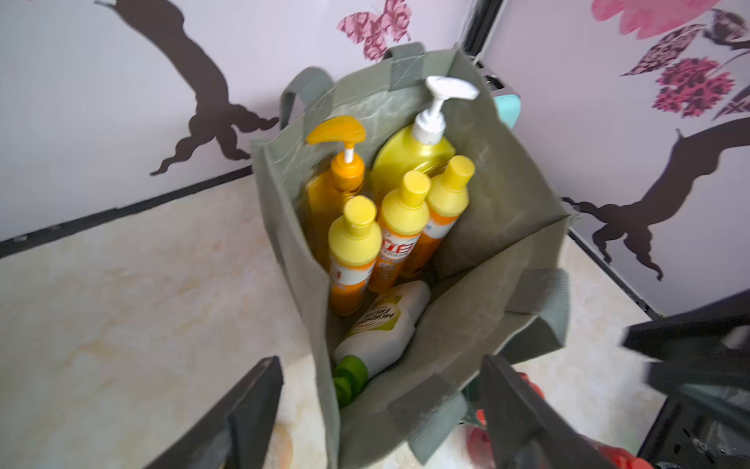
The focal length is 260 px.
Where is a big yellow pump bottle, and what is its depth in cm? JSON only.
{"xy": [334, 186], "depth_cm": 28.3}
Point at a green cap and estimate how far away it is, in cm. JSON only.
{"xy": [350, 373], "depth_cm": 24.5}
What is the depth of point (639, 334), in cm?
17.0
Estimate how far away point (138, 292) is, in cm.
37.4
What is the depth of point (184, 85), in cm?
40.0
